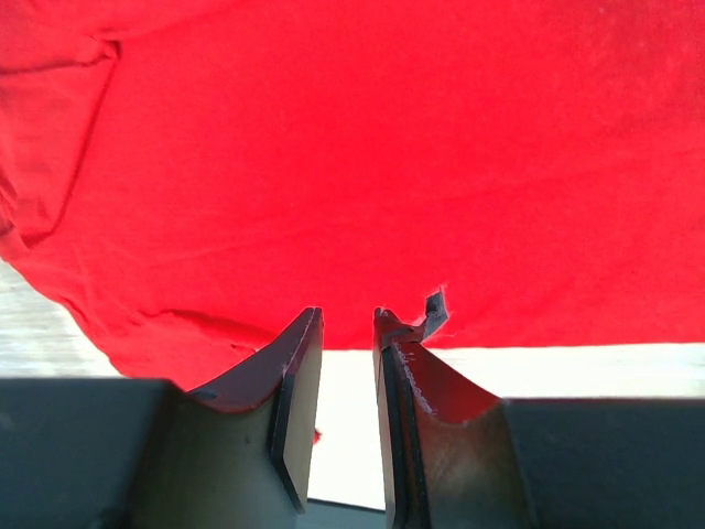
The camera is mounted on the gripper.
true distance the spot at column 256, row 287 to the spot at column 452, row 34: 9.3 in
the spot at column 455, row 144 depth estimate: 10.3 in
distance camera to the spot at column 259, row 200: 12.9 in
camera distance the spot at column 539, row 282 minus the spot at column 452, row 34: 1.5 in
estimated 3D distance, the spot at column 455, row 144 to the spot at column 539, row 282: 4.1 in
